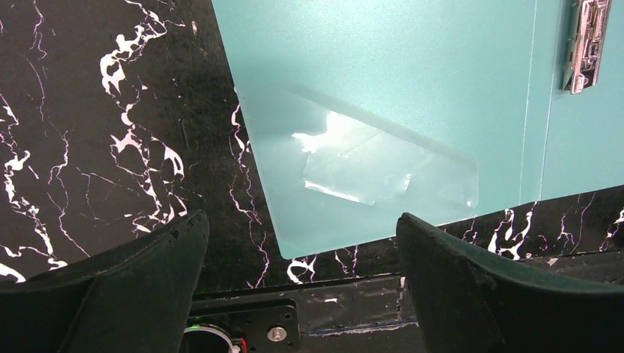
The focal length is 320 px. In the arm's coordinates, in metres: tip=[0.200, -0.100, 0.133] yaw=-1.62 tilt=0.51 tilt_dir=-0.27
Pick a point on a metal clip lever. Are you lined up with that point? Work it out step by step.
Metal clip lever: at (586, 76)
Spot straight below the gripper: (285, 148)
Offset right in the picture ≈ 0.242 m
Offset up in the picture ≈ 0.056 m
Picture right, in the arm's axes = (cos(yaw), sin(yaw)) = (cos(-1.62), sin(-1.62)) = (-0.049, -0.999)
Picture up, in the arm's axes = (-sin(yaw), cos(yaw)) = (0.999, -0.049)
Move = offset right × picture right + offset up × picture up = 0.242 × (-0.049, -0.999) + 0.056 × (0.999, -0.049) = (0.044, -0.245) m
New position = tip + move = (0.200, -0.100) + (0.044, -0.245) = (0.244, -0.345) m
Length of the move = √(0.044² + (-0.245)²) = 0.249 m
Lined up (within 0.02 m)? 0.249 ≥ 0.02, so no
